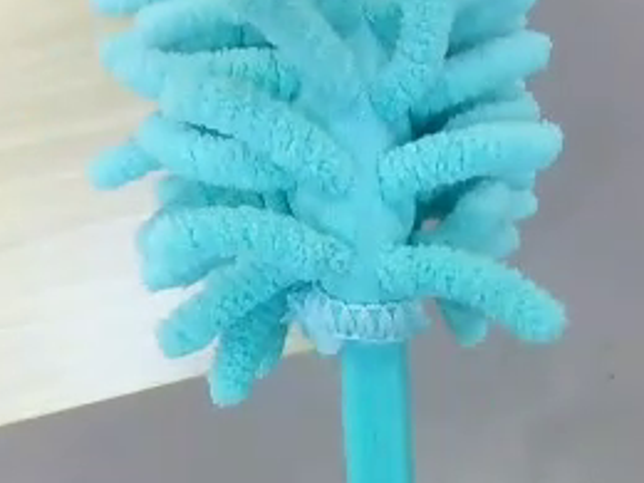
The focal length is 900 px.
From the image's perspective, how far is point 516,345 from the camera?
0.609 metres

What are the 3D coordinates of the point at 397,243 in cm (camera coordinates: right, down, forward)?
(1.0, 0.0, 11.4)

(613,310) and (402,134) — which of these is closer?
(402,134)

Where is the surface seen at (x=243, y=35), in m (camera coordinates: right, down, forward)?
(-0.010, -0.027, 0.116)

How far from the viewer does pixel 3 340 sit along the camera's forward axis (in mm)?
252

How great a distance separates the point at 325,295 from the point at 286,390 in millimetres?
501

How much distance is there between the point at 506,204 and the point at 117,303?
0.525ft

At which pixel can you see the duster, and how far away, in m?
(333, 85), 0.111 m

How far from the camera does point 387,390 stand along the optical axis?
0.383ft

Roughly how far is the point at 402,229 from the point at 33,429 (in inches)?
21.64

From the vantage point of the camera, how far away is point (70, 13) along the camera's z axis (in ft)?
0.802

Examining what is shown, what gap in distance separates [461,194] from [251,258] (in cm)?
2.9

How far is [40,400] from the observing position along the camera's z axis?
0.253 meters

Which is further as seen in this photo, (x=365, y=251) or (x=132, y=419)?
(x=132, y=419)

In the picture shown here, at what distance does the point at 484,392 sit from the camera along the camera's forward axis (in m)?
0.611

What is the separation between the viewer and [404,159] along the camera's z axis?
11.2 centimetres

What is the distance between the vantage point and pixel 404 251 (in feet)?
0.370
